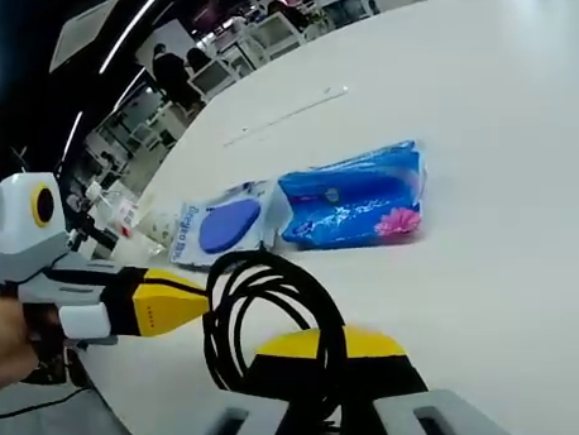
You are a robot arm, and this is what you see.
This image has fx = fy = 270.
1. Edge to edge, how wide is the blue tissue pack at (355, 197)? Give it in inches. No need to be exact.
3 inches.
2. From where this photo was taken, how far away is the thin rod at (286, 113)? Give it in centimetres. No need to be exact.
48 centimetres.
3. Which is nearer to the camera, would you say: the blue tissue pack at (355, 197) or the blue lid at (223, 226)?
The blue tissue pack.
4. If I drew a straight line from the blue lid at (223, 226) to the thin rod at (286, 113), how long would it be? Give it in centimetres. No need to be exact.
27 centimetres.
